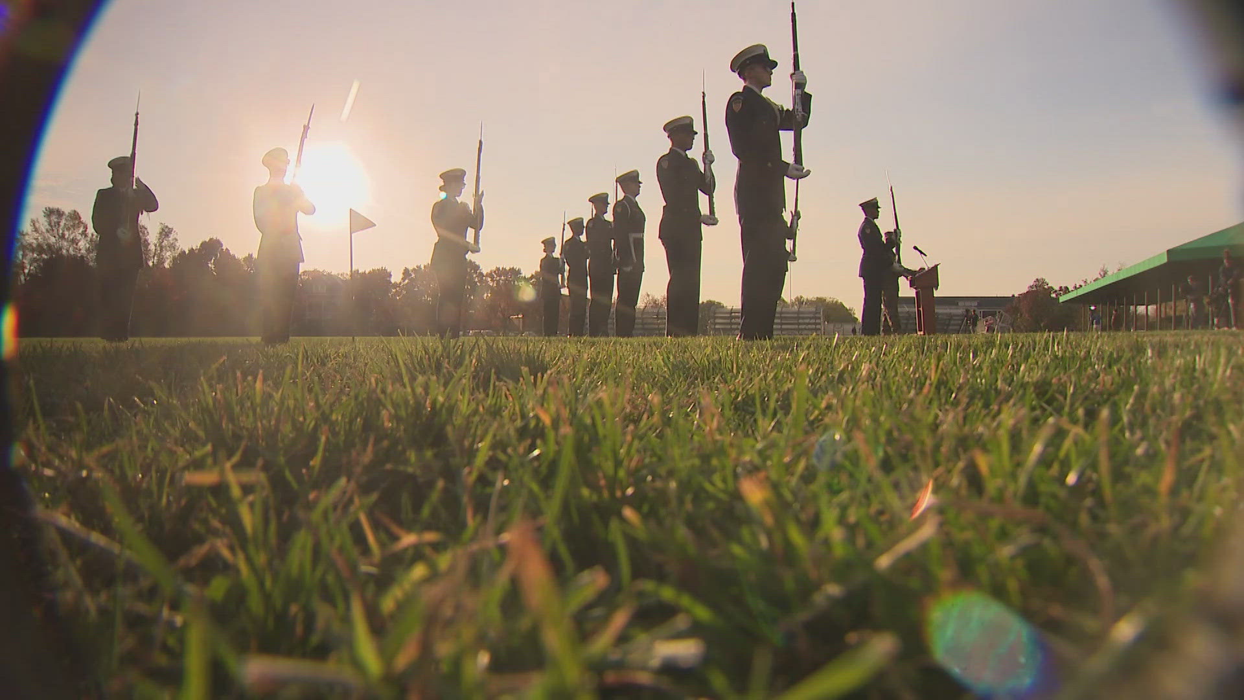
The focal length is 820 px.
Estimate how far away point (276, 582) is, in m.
1.432
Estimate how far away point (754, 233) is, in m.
4.841
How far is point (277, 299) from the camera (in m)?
6.015
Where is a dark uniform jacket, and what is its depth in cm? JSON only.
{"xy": [760, 150], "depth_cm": 475.2}
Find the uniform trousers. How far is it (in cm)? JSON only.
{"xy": [762, 271], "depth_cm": 485.7}
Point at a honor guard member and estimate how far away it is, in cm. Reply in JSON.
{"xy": [760, 186], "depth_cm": 476.7}
